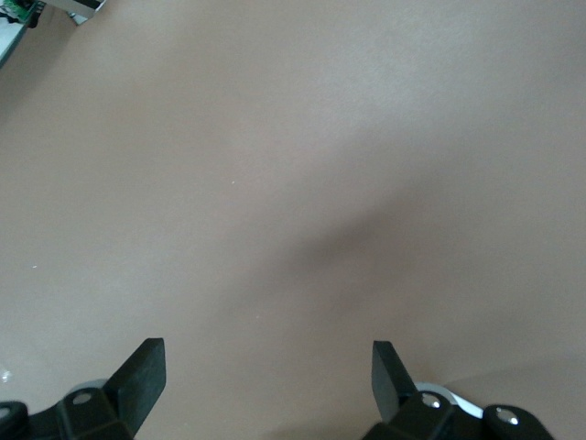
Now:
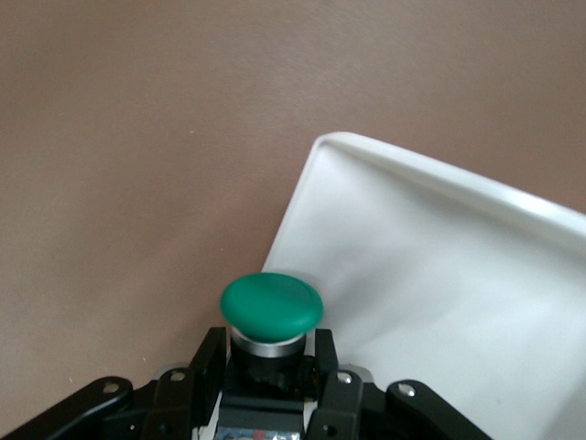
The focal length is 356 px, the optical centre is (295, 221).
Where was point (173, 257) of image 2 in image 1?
[242, 376]
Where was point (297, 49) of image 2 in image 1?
[315, 286]
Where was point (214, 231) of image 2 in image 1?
[265, 367]
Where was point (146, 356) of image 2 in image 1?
[225, 422]
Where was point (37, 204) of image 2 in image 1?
[172, 340]
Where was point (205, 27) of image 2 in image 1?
[265, 269]
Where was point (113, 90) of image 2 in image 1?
[215, 292]
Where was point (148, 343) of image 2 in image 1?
[226, 416]
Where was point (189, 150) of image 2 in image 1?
[254, 327]
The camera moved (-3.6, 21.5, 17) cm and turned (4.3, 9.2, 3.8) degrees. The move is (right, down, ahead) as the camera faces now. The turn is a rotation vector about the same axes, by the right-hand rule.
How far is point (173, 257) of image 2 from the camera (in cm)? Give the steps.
In image 1: (242, 376)
Lens distortion: small
Corrected for the turn = (242, 376) rotated by (-4.3, -9.2, -3.8) degrees = (191, 421)
Disparity in y = 421 − 257 = 164 px
Pixels from centre = 421 − 221 = 200 px
Depth = (focal length × move down − pixels from centre × move ahead) ÷ disparity = (356 × 21.5 − 200 × 17) ÷ 164 = (7654 − 3400) ÷ 164 = 4254 ÷ 164 = 25.9 cm
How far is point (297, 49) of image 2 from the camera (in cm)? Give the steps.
In image 1: (315, 286)
Lens distortion: small
Corrected for the turn = (315, 286) rotated by (-4.3, -9.2, -3.8) degrees = (263, 315)
Disparity in y = 315 − 49 = 266 px
Pixels from centre = 315 − 221 = 94 px
Depth = (focal length × move down − pixels from centre × move ahead) ÷ disparity = (356 × 21.5 − 94 × 17) ÷ 266 = (7654 − 1598) ÷ 266 = 6056 ÷ 266 = 22.8 cm
